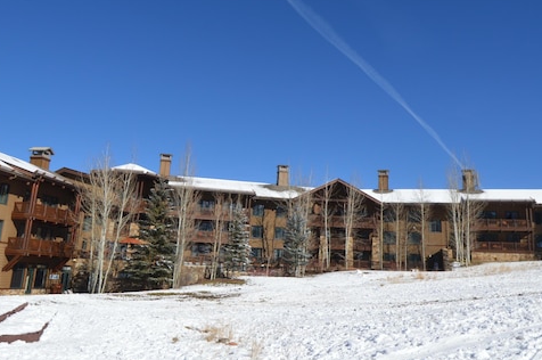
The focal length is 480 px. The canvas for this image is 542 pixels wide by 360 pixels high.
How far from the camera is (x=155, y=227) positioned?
37337 mm

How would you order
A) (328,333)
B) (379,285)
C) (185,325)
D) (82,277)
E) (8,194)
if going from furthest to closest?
(82,277)
(8,194)
(379,285)
(185,325)
(328,333)

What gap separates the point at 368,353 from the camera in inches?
361

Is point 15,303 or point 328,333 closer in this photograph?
point 328,333

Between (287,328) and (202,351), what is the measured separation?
354 centimetres

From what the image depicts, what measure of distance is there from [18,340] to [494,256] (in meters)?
43.6

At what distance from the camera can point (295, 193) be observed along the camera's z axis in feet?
160

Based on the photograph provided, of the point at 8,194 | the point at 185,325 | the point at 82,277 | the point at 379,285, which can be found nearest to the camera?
the point at 185,325

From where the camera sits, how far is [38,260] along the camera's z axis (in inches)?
1419

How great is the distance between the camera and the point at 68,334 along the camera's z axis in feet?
43.2

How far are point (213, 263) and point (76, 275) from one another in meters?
11.4

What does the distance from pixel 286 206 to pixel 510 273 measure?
24.0 metres

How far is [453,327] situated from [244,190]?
36374 millimetres

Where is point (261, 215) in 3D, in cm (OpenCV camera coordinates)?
(-95, 359, 4791)

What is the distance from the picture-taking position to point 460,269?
114 feet

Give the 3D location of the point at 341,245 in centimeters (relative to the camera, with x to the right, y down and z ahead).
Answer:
(672, 626, 4580)

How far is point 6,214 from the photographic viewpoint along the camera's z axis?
33.7 metres

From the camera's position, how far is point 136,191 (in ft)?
144

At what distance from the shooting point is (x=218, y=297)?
27.4 metres

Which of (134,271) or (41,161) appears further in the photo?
(41,161)

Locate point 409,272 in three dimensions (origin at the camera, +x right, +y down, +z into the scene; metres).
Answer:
(10.50, 7.03, 36.32)

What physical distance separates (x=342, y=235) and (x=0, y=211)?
29.6m

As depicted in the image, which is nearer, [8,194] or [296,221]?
[8,194]
